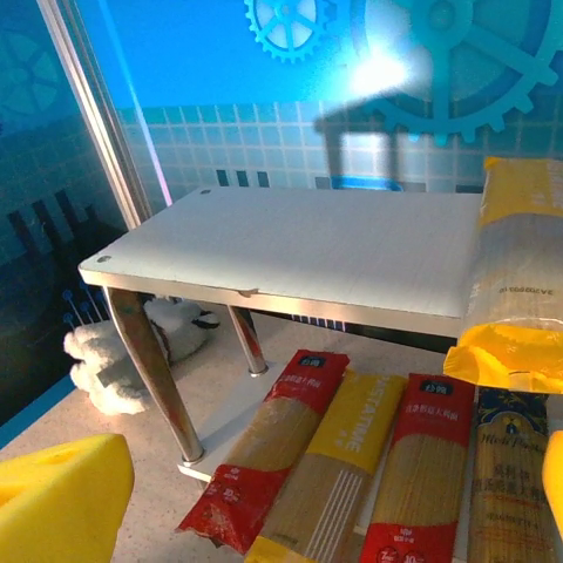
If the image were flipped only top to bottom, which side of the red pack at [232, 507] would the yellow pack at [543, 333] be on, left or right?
right
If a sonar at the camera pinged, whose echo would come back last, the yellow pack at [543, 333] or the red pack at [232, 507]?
the red pack
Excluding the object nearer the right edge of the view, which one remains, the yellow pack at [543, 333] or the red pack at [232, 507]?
the red pack
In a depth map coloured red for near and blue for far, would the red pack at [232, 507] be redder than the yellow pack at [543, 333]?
no
